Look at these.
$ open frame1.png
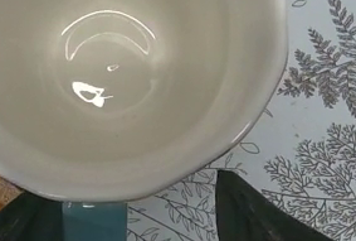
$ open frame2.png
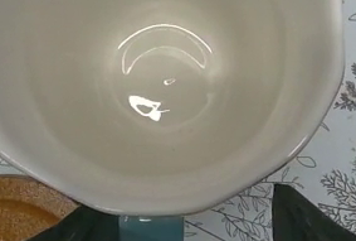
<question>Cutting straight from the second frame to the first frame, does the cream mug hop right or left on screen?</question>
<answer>Left.</answer>
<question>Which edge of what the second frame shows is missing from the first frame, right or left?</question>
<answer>Left.</answer>
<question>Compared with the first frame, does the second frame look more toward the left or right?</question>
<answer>Left.</answer>
